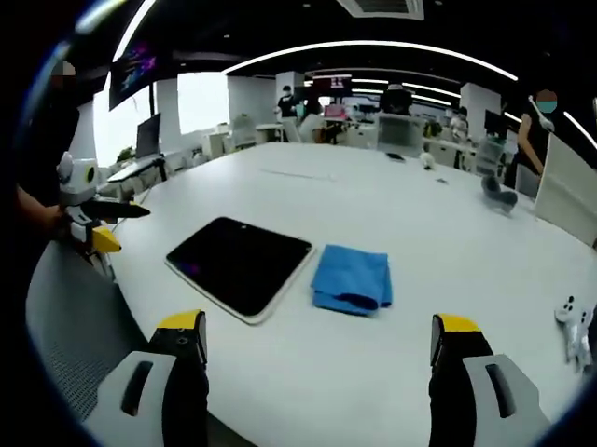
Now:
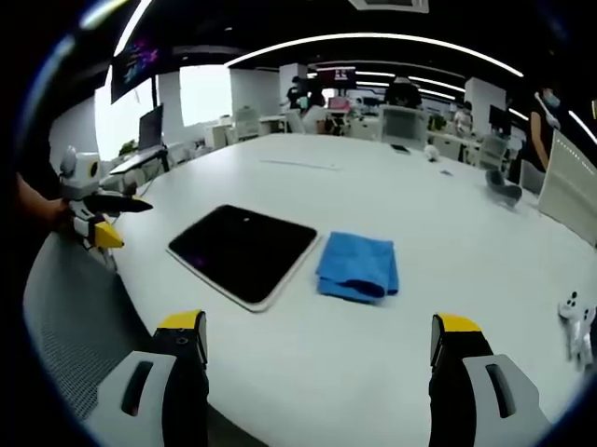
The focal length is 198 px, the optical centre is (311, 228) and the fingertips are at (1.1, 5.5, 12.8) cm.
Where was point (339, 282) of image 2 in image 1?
[333, 295]
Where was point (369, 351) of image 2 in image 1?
[363, 361]
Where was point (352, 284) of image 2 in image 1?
[346, 297]
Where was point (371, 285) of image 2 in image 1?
[365, 298]
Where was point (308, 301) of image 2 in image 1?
[303, 313]
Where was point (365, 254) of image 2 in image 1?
[359, 267]
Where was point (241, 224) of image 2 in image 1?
[237, 236]
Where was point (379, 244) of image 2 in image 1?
[373, 257]
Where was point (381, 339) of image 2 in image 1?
[374, 350]
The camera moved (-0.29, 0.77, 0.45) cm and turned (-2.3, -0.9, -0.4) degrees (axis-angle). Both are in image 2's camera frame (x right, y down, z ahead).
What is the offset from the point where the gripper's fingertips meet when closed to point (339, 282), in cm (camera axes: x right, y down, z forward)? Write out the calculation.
Match in image 1: (333, 295)
Lens distortion: small
With the camera's turn undone = (333, 295) rotated by (2.3, 0.9, 0.4) degrees = (335, 287)
Shift in y = 287 - 282 = 5 px, too small to triangulate
Depth by eye ≈ 21.8 cm
Right of the camera ≈ 3.2 cm
Down from the camera ≈ 6.2 cm
Offset = (right, down, depth) - fingertips = (3.2, 6.2, 21.8) - (1.1, 5.5, 12.8) = (2.1, 0.7, 9.0) cm
Between the fingers? no
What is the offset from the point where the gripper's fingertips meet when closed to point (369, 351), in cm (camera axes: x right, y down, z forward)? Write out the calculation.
Match in image 1: (363, 361)
Lens distortion: too large to triangulate
Depth by eye ≈ 15.8 cm
Right of the camera ≈ 5.7 cm
Down from the camera ≈ 11.9 cm
Offset = (right, down, depth) - fingertips = (5.7, 11.9, 15.8) - (1.1, 5.5, 12.8) = (4.6, 6.4, 3.0) cm
Between the fingers? no
